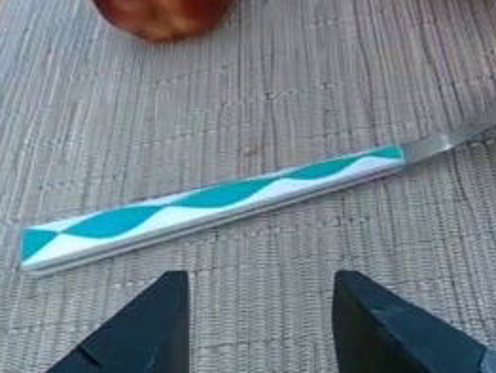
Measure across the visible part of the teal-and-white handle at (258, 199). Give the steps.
True span ~ 11.8 cm
Endpoints: (20, 253), (399, 168)
Span in the image = sqrt((399 - 20)**2 + (253 - 168)**2) = 388 px
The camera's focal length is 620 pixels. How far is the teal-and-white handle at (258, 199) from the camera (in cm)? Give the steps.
Distance = focal length * true span / span in the image = 620 * 11.8 / 388 = 18.9 cm
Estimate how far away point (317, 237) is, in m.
0.177
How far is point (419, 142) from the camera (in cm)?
17.9
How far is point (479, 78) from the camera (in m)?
0.191
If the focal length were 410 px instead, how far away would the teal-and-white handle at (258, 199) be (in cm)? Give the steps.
Distance = focal length * true span / span in the image = 410 * 11.8 / 388 = 12.5 cm
